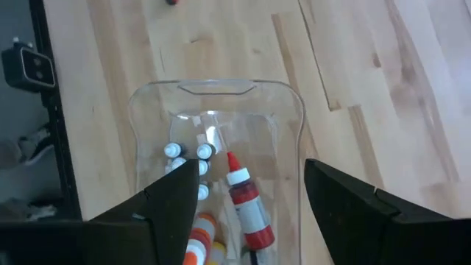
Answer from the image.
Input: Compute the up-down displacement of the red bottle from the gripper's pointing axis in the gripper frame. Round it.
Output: down: 11 centimeters
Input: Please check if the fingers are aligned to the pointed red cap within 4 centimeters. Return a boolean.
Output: false
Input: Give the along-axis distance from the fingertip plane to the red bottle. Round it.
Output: ~14 centimeters
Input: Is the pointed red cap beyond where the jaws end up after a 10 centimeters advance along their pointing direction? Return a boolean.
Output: true
